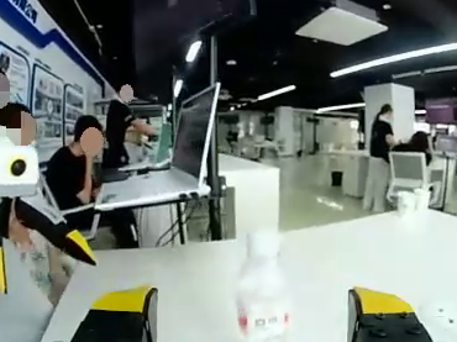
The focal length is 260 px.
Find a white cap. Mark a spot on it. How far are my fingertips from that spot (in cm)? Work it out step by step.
Where the fingertips would meet: at (272, 283), depth: about 12.8 cm
White cap: at (263, 241), depth: about 24.1 cm
Ahead = object depth - fingertip depth = 24.1 - 12.8 = 11.3 cm
Right of the fingertips: about 0.1 cm
Down from the fingertips: about 0.5 cm
Total distance = sqrt(ahead^2 + right^2 + down^2) = sqrt(11.3^2 + 0.1^2 + 0.5^2) = 11.3 cm
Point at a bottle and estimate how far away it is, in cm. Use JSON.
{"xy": [263, 296], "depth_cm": 23.6}
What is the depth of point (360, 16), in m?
2.447
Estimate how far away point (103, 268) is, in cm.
48.2
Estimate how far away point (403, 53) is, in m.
3.463
